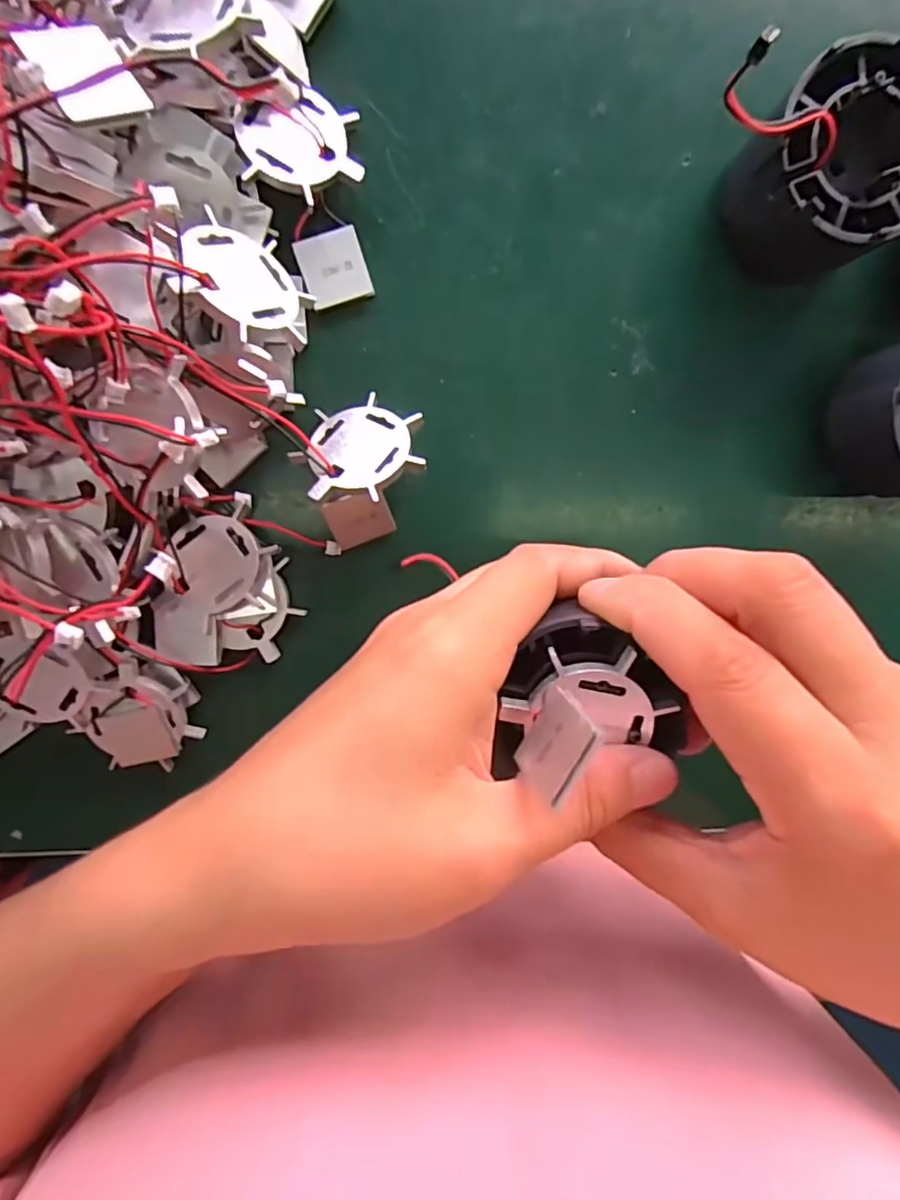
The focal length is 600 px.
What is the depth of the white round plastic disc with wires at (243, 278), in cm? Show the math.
Edge pixels: (180, 235), (306, 343)
Physical size ≈ 4.5 cm
Apparent size = √((306 − 180)² + (343 − 235)²) = 166 px
Depth = focal length × physical size / apparent size = 600 × 4.5 / 166 = 16.3 cm
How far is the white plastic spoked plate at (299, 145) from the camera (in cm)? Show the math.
Edge pixels: (236, 121), (357, 121)
Physical size ≈ 3.6 cm
Apparent size = 357 − 236 = 121 px
Depth = focal length × physical size / apparent size = 600 × 3.6 / 121 = 17.9 cm
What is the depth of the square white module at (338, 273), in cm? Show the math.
Edge pixels: (322, 232), (344, 305)
Physical size ≈ 2.4 cm
Apparent size = √((344 − 322)² + (305 − 232)²) = 76 px
Depth = focal length × physical size / apparent size = 600 × 2.4 / 76 = 18.9 cm
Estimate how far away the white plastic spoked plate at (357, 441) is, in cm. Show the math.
Edge pixels: (289, 458), (423, 458)
Physical size ≈ 4.2 cm
Apparent size = 423 − 289 = 134 px
Depth = focal length × physical size / apparent size = 600 × 4.2 / 134 = 18.8 cm
